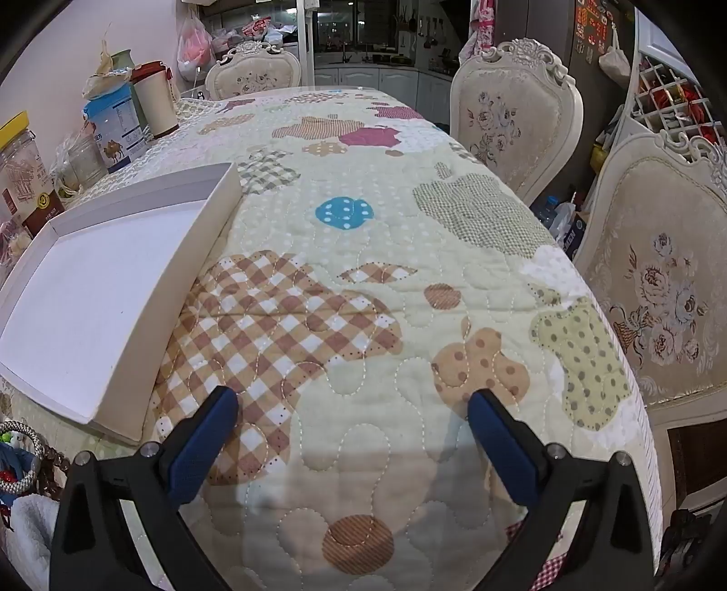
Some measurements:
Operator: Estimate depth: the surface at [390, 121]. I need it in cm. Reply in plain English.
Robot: The depth is 34.3 cm.
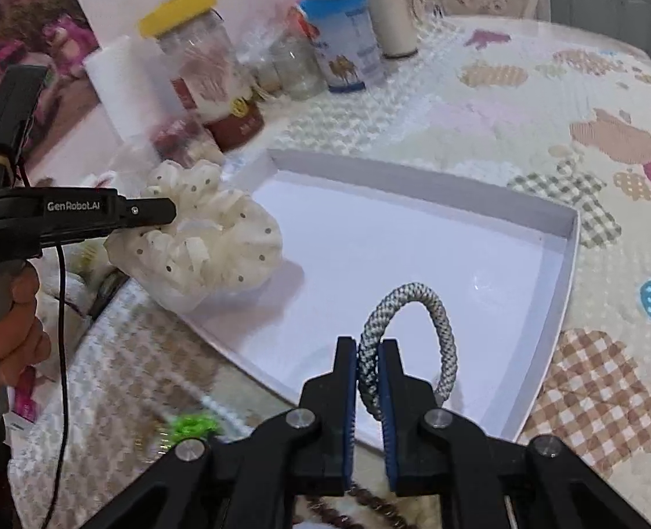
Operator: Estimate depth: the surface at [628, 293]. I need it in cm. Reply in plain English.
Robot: The depth is 18.9 cm.
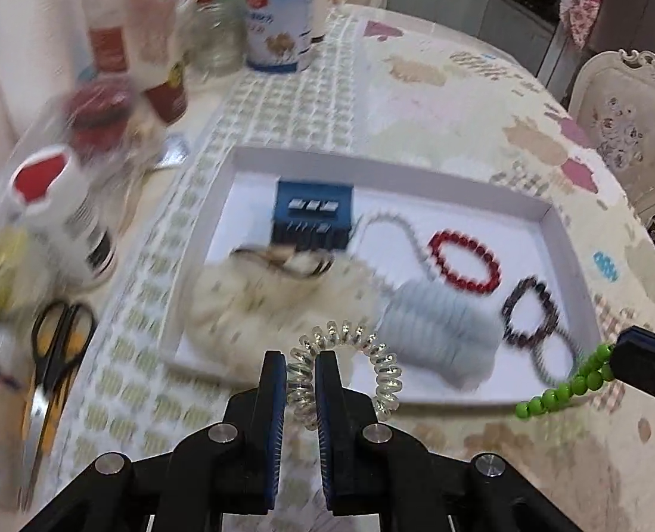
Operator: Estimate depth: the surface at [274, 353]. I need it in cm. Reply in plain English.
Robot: The depth is 11.9 cm.
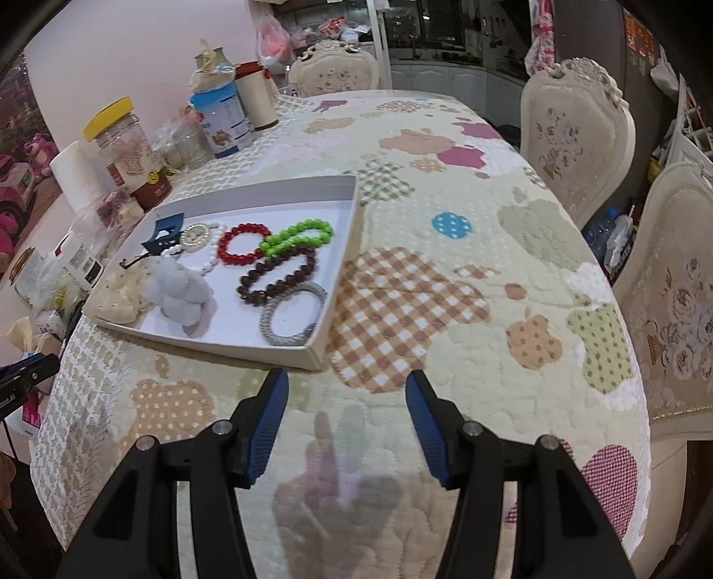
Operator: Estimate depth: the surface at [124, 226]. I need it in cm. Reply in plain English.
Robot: The depth is 36.1 cm.
